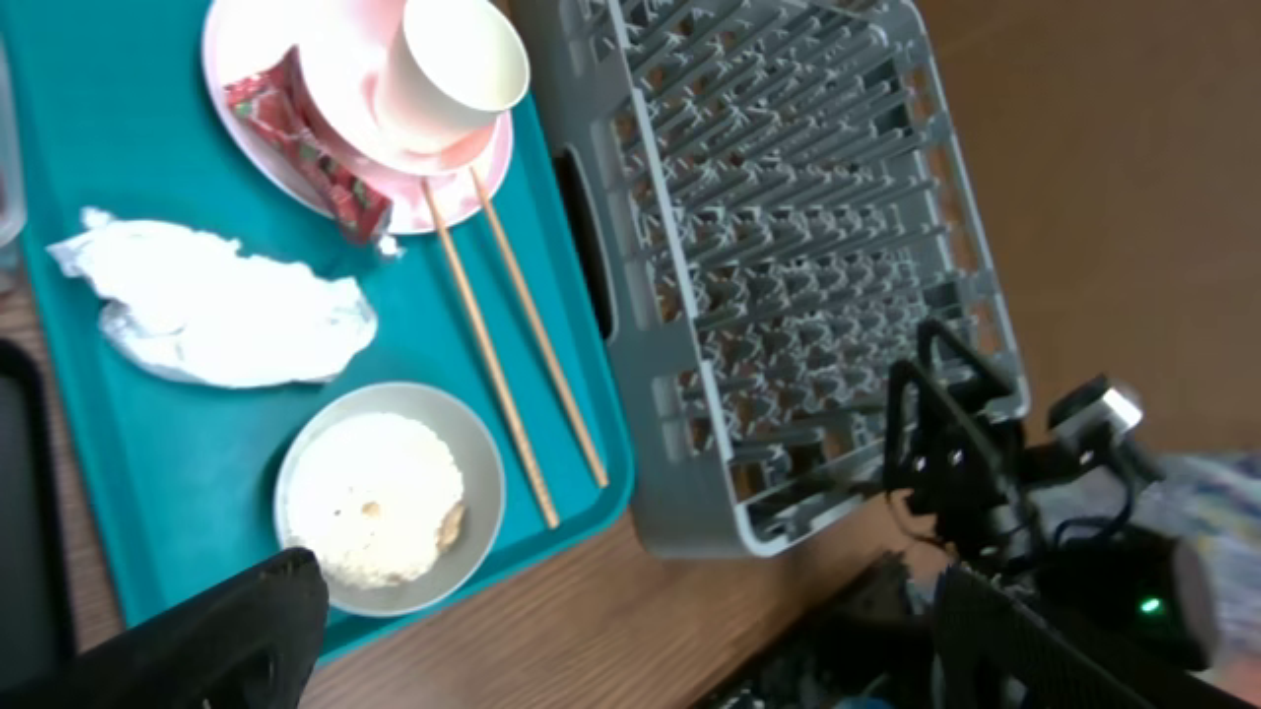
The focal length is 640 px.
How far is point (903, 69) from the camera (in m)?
0.734
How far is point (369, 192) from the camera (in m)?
0.325
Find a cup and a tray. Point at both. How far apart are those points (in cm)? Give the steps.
Cup: at (454, 79), depth ~ 35.2 cm
Tray: at (129, 150), depth ~ 33.1 cm
Difference in the image plane ~ 17.1 cm
Depth difference = 35.2 - 33.1 = 2.1 cm
Total distance = sqrt(difference in the image plane**2 + depth difference**2) = sqrt(17.1**2 + 2.1**2) = 17.2 cm
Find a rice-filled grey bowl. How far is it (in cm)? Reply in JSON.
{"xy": [408, 400], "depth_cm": 37.4}
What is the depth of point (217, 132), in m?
0.358
